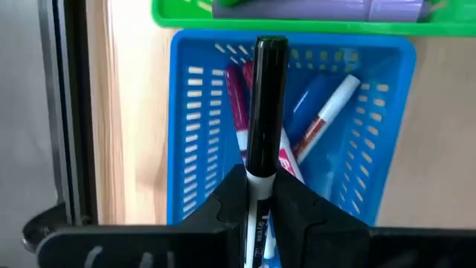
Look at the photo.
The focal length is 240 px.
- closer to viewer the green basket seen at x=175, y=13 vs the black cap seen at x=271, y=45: black cap
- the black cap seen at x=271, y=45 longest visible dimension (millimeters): 44
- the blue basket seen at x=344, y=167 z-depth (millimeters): 156
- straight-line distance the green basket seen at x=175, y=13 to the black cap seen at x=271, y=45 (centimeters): 9
